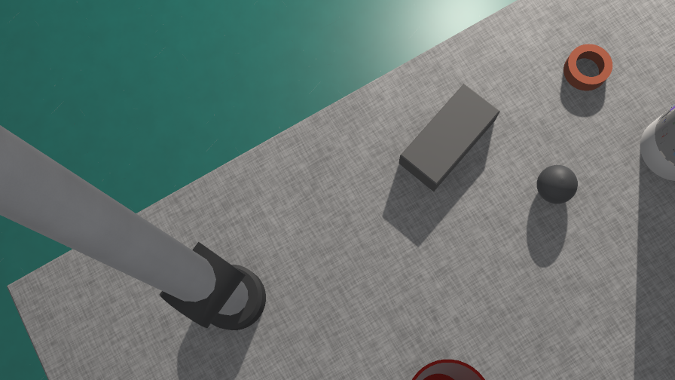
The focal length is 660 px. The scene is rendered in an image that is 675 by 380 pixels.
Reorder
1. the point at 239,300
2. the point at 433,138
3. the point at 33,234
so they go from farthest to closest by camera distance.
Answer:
the point at 33,234, the point at 433,138, the point at 239,300

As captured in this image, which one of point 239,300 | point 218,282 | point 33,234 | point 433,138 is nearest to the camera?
point 218,282

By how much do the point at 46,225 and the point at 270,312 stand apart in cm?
38.5

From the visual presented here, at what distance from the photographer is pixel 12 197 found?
33.4 cm

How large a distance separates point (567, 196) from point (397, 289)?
0.684 feet

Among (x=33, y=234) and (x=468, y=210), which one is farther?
(x=33, y=234)

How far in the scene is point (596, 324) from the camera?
706 millimetres

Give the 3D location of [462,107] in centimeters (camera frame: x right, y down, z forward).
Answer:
(13.9, -9.2, 73.7)

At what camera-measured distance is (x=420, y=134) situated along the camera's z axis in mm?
731

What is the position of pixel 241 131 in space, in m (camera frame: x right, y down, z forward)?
(-0.229, -0.139, 1.578)

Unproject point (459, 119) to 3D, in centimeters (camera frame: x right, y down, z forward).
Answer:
(13.6, -7.8, 73.3)

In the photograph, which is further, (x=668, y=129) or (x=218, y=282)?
(x=668, y=129)

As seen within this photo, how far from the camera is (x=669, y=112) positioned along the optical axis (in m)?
0.687

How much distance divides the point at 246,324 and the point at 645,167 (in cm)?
47.6

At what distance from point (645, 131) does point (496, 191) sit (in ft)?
0.598

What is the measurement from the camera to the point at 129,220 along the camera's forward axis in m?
0.432

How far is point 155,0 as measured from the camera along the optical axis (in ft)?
5.492

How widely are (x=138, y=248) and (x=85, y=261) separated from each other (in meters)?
0.343

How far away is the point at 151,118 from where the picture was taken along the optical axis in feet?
5.236

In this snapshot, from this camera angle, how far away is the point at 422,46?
161.1 cm

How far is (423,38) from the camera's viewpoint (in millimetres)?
1616

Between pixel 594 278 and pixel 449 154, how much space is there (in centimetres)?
20.6

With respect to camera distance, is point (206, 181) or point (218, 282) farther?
point (206, 181)
